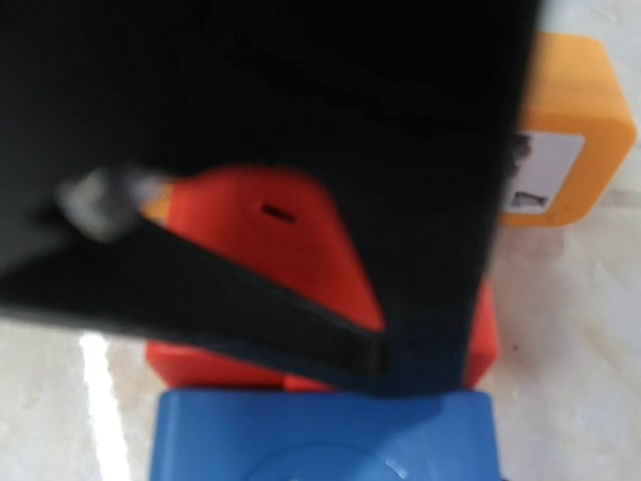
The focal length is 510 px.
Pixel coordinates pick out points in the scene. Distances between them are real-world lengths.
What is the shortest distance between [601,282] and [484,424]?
9.5cm

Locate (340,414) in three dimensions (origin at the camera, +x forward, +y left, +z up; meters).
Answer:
(0.078, -0.004, -0.027)

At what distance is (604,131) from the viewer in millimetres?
112

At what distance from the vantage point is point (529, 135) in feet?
0.38

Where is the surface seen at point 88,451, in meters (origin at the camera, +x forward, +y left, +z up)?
(0.136, 0.067, -0.062)

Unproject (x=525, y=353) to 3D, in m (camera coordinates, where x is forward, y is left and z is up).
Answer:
(0.140, -0.061, -0.033)

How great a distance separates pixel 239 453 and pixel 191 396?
0.01m

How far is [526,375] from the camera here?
138 millimetres

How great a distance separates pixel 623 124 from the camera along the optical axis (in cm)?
11.0

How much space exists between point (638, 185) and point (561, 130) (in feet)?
0.24

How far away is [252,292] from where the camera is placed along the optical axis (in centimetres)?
6.1

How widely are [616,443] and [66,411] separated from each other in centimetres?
16.1

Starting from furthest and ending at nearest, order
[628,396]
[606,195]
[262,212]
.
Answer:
[606,195], [628,396], [262,212]

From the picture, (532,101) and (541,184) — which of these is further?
(541,184)

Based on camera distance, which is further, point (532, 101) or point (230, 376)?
point (532, 101)

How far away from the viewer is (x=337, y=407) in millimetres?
79

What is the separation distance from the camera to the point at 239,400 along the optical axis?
0.260 ft

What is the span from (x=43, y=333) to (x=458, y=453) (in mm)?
137

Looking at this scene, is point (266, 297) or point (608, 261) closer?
point (266, 297)

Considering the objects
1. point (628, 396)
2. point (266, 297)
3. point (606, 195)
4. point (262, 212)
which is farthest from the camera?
point (606, 195)

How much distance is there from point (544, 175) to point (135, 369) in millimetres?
129

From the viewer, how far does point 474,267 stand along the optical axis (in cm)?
3.5

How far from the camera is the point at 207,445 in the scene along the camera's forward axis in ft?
0.25
